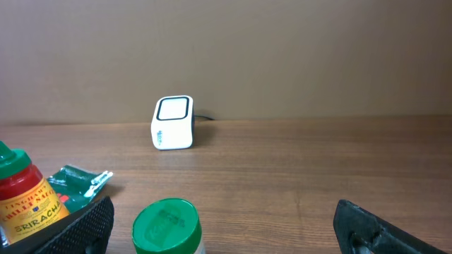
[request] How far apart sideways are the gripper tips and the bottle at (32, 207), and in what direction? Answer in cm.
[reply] To line the gripper up with the bottle at (32, 207), it needs to move 19.2cm to the left.
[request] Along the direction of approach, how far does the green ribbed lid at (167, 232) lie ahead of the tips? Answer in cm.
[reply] The fingertips would come level with the green ribbed lid at (167, 232) after a forward move of 7.9cm.
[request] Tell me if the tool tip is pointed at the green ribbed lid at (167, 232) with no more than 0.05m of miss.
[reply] nope
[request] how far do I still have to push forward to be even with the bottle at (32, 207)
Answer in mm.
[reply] The remaining forward travel before the fingers are even with the bottle at (32, 207) is 99mm.
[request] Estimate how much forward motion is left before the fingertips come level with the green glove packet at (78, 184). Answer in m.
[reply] Ignoring sideways offset, the green glove packet at (78, 184) is ahead of the fingertips along the approach axis by 0.242m.
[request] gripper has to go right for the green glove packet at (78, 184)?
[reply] nope
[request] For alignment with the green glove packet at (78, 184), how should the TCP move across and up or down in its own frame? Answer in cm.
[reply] The alignment correction needed for the green glove packet at (78, 184) in the gripper's frame is 25.4cm to the left and 18.4cm down.
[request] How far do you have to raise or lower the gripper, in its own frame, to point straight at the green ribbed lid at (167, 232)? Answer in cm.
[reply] In the end effector's frame, the vertical correction needed to align with the green ribbed lid at (167, 232) is 10.6cm down.
